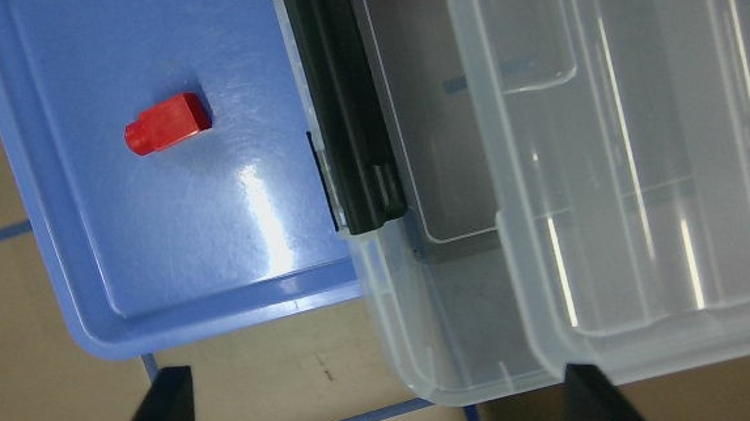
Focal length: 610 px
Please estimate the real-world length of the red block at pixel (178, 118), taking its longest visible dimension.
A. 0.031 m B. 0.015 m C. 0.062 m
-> C.
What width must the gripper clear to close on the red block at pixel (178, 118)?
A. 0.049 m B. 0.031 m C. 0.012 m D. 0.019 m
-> B.
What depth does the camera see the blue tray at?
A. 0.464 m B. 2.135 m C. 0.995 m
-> A.
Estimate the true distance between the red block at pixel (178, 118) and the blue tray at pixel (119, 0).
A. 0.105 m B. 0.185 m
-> A.
